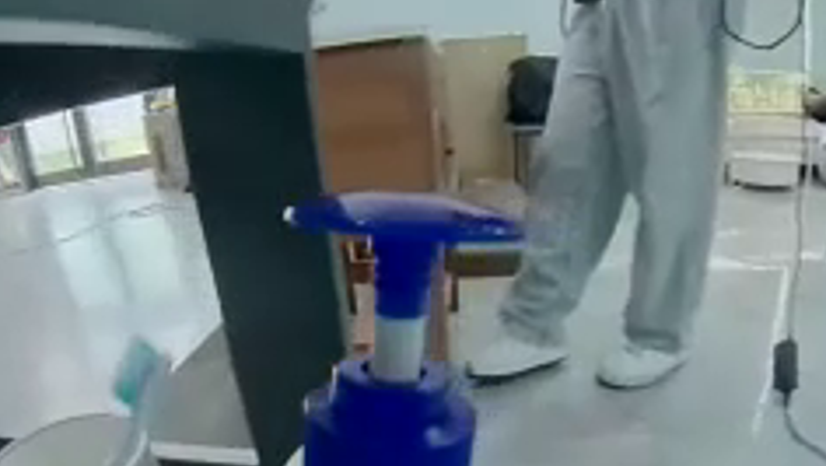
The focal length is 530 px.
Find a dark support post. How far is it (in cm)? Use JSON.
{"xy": [246, 103], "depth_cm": 22.1}
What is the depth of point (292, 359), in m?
0.267
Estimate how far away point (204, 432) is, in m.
0.874
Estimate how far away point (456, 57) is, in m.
3.268
